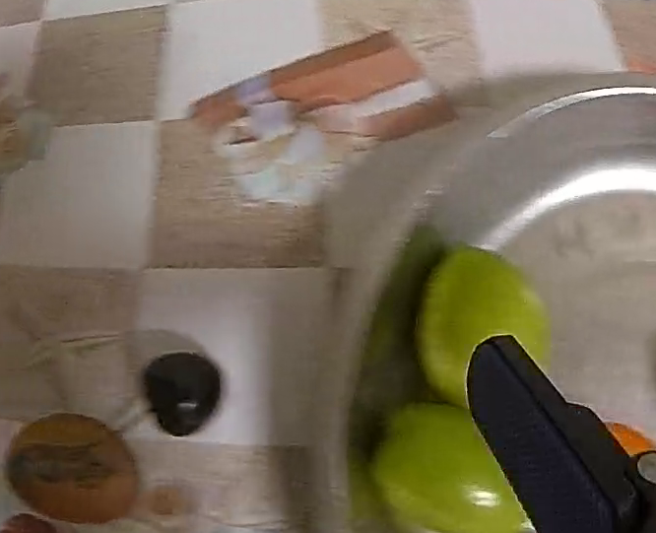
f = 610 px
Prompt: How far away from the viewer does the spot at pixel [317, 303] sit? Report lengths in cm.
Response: 21.0 centimeters.

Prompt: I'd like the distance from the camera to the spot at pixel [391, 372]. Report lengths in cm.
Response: 18.8 centimeters.

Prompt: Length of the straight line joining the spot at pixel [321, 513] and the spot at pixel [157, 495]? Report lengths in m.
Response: 0.064 meters.

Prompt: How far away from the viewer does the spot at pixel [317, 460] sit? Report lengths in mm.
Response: 165 millimeters.

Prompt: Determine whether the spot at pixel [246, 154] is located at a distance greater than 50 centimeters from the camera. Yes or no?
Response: No.

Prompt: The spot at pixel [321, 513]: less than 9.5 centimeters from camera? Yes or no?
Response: No.

